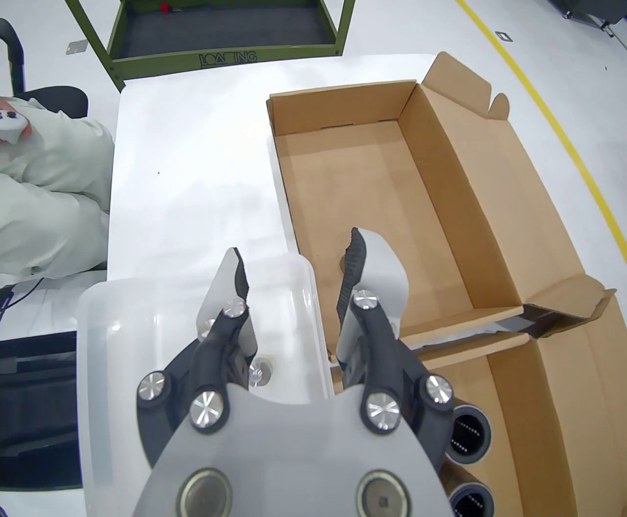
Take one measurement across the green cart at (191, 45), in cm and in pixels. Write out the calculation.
Actual span: about 65.0 cm
Opposite edges: (91, 45), (344, 45)
Span in pixels = 344 - 91 = 253 px
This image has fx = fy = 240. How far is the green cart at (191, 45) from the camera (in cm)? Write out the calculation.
Distance = focal length * actual span / span in pixels = 240 * 65.0 / 253 = 61.7 cm
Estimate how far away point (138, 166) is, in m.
0.336
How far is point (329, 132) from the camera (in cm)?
36.3
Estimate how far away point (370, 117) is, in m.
0.362
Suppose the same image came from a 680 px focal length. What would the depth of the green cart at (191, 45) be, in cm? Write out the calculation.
Distance = focal length * actual span / span in pixels = 680 * 65.0 / 253 = 174.7 cm
